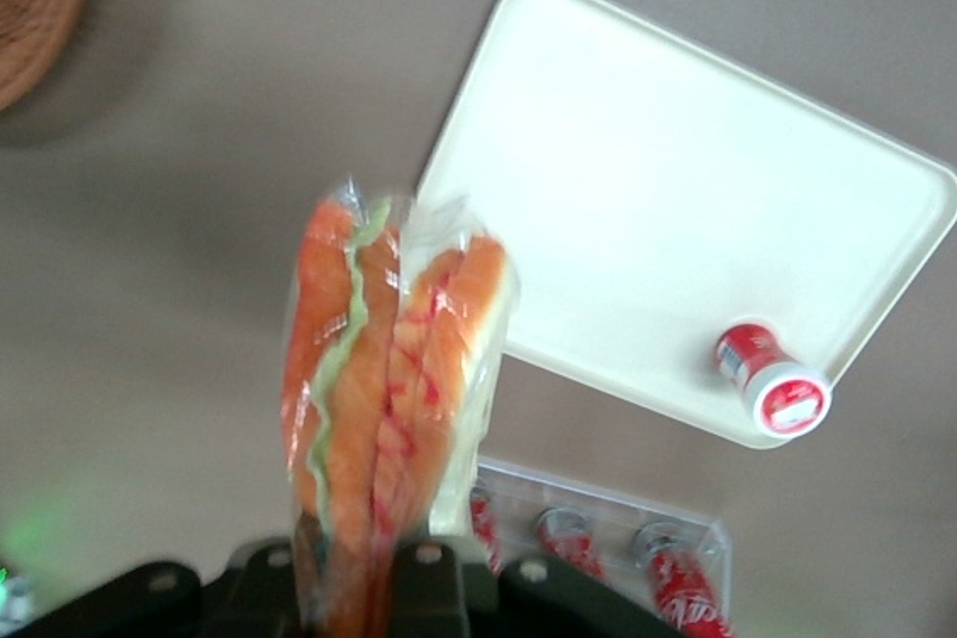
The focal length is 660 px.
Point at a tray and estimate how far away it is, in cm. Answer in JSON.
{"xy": [674, 199], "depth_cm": 49.1}
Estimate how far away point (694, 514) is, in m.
0.597
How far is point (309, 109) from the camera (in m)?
0.474
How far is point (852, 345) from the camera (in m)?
0.531
